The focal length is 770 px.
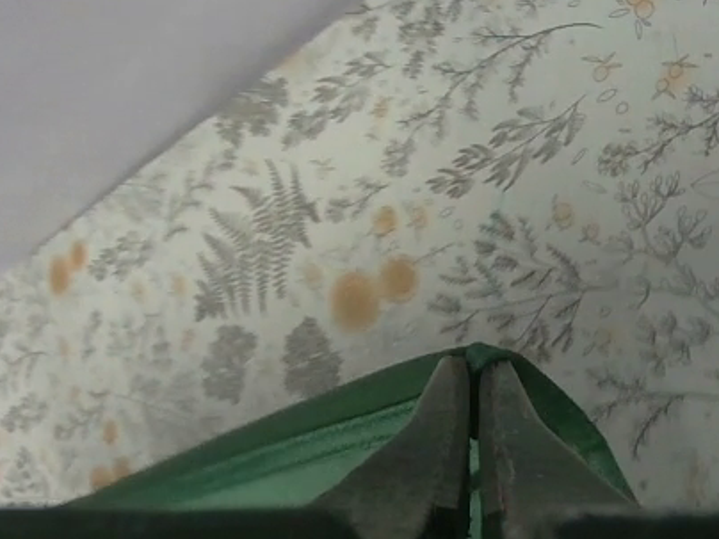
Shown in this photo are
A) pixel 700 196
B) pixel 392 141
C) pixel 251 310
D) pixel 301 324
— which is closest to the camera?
pixel 700 196

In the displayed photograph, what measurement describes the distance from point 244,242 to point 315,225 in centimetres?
7.6

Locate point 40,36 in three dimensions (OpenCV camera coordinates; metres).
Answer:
(-0.184, -0.136, 0.485)

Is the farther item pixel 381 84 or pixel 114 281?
pixel 114 281

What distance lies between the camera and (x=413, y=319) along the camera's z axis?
468mm

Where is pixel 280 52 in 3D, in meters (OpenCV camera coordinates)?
(-0.053, -0.152, 0.557)

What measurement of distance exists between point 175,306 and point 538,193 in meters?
0.344

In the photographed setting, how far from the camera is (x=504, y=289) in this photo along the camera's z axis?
422mm

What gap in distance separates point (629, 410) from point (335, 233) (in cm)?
22.8

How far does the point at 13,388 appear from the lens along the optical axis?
0.844 meters

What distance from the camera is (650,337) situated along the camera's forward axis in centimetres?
36.1

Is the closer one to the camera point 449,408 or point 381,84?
point 449,408

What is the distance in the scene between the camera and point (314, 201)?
53.0 centimetres

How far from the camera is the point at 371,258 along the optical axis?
1.616 ft

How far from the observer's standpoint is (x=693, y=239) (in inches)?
13.63

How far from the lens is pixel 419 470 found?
3.54 inches

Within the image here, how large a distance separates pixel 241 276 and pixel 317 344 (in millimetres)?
93

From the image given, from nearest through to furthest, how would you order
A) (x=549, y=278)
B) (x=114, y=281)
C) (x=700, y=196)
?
(x=700, y=196)
(x=549, y=278)
(x=114, y=281)

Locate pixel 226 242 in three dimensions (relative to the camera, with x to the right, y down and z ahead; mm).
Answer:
(-96, -20, 596)

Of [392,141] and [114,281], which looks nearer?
[392,141]

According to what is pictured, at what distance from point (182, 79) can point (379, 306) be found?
22.1 centimetres

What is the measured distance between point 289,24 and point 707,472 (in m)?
0.381

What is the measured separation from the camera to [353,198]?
505mm
